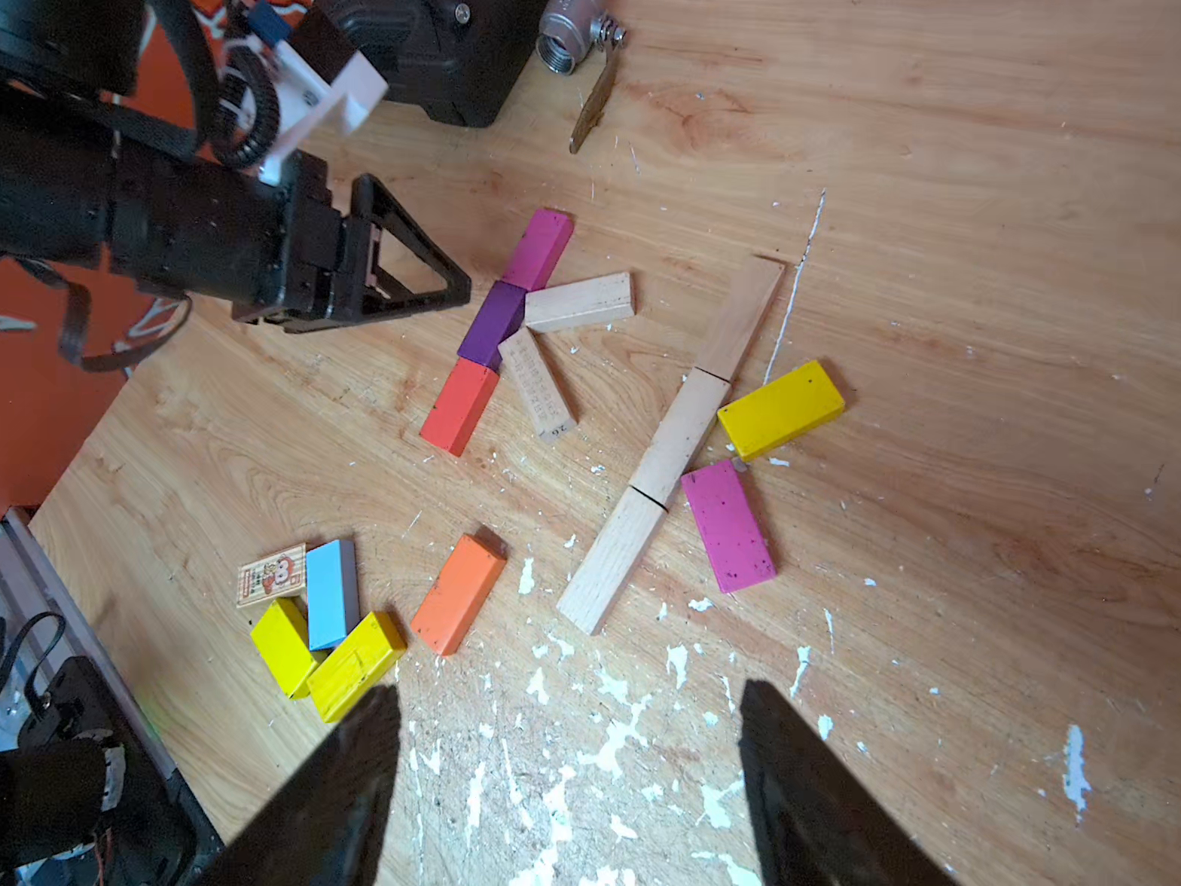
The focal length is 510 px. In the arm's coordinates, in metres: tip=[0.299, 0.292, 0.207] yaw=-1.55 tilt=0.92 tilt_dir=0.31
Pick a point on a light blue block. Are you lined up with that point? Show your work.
Light blue block: pixel (331, 593)
Spot straight below the gripper: (702, 676)
Error right in the image ≈ -0.234 m
Error up in the image ≈ 0.042 m
Image right, in the arm's axes = (cos(yaw), sin(yaw)) = (cos(-1.55), sin(-1.55)) = (0.021, -1.000)
Image up, in the arm's axes = (-sin(yaw), cos(yaw)) = (1.000, 0.021)
Move = error right · image right + error up · image up = -0.234 · (0.021, -1.000) + 0.042 · (1.000, 0.021) = (0.037, 0.235) m
New position = tip + move = (0.299, 0.292) + (0.037, 0.235) = (0.336, 0.527) m
Distance to move = √(0.037² + 0.235²) = 0.238 m
Lined up (within 0.02 m)? 0.238 ≥ 0.02, so no
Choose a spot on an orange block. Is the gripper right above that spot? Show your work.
Orange block: pixel (459, 593)
Spot straight below the gripper: (702, 676)
Error right in the image ≈ -0.137 m
Error up in the image ≈ 0.040 m
Image right, in the arm's axes = (cos(yaw), sin(yaw)) = (cos(-1.55), sin(-1.55)) = (0.021, -1.000)
Image up, in the arm's axes = (-sin(yaw), cos(yaw)) = (1.000, 0.021)
Move = error right · image right + error up · image up = -0.137 · (0.021, -1.000) + 0.040 · (1.000, 0.021) = (0.037, 0.138) m
New position = tip + move = (0.299, 0.292) + (0.037, 0.138) = (0.336, 0.430) m
Distance to move = √(0.037² + 0.138²) = 0.143 m
Lined up (within 0.02 m)? 0.143 ≥ 0.02, so no
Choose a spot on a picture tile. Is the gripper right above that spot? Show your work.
Picture tile: pixel (272, 575)
Spot straight below the gripper: (702, 676)
Error right in the image ≈ -0.290 m
Error up in the image ≈ 0.055 m
Image right, in the arm's axes = (cos(yaw), sin(yaw)) = (cos(-1.55), sin(-1.55)) = (0.021, -1.000)
Image up, in the arm's axes = (-sin(yaw), cos(yaw)) = (1.000, 0.021)
Move = error right · image right + error up · image up = -0.290 · (0.021, -1.000) + 0.055 · (1.000, 0.021) = (0.049, 0.291) m
New position = tip + move = (0.299, 0.292) + (0.049, 0.291) = (0.348, 0.583) m
Distance to move = √(0.049² + 0.291²) = 0.295 m
Lined up (within 0.02 m)? 0.295 ≥ 0.02, so no
